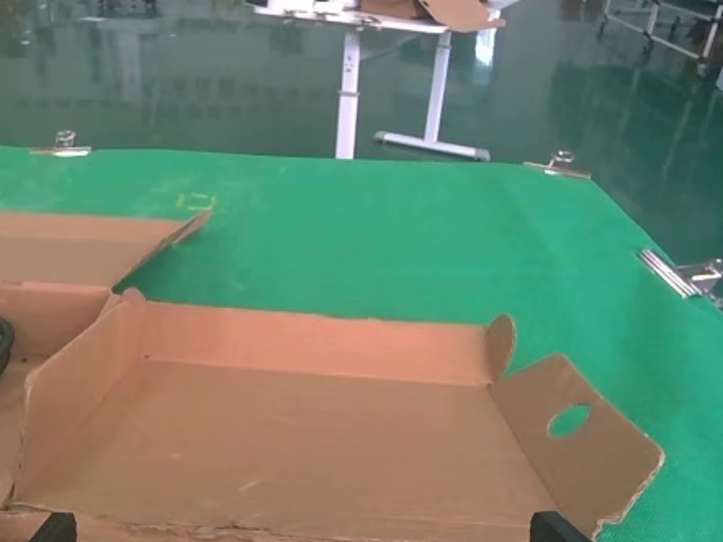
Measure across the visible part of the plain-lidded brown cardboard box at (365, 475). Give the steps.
Real size: about 25.1 cm
Edges: (21, 453), (636, 494)
Size in pixels = sqrt((636 - 21)^2 + (494 - 453)^2) = 616 px
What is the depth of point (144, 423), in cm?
34.1
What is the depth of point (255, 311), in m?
0.437
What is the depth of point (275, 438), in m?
0.334
